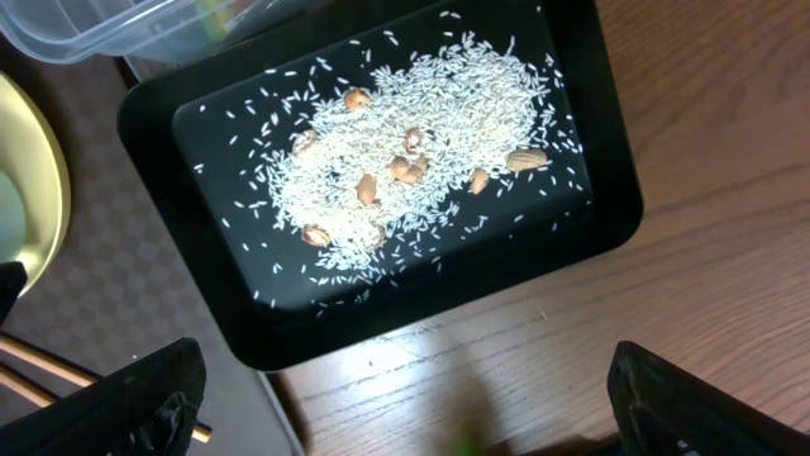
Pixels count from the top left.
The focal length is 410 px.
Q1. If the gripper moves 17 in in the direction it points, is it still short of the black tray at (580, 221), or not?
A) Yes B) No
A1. B

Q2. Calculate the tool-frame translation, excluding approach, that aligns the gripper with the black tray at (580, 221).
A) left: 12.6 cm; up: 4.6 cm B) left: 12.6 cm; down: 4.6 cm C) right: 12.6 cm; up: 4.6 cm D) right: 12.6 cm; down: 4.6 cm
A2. D

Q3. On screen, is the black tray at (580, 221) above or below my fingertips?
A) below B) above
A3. B

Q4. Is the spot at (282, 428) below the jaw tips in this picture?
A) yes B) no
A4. A

